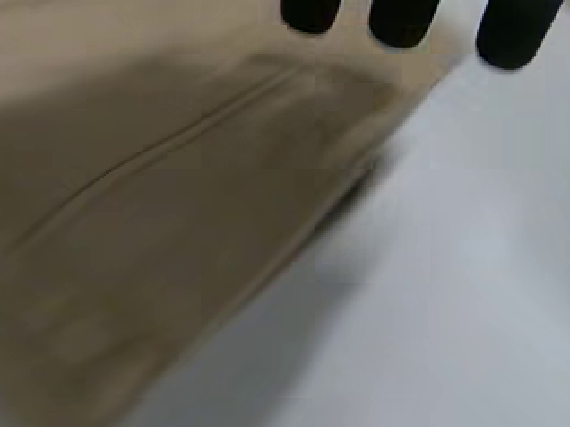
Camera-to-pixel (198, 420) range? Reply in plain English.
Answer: The picture puts pixel (198, 420) at a depth of 0.178 m.
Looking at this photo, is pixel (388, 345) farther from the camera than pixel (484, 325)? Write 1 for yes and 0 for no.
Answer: 0
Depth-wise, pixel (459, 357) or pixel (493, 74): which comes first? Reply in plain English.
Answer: Between pixel (493, 74) and pixel (459, 357), the nearer to the camera turns out to be pixel (459, 357).
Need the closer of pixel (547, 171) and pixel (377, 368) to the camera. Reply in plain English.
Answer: Of pixel (547, 171) and pixel (377, 368), the shallower in depth is pixel (377, 368).
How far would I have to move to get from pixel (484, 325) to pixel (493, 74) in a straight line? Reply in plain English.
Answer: In the real scene, pixel (484, 325) and pixel (493, 74) are separated by 0.220 m, point to point.
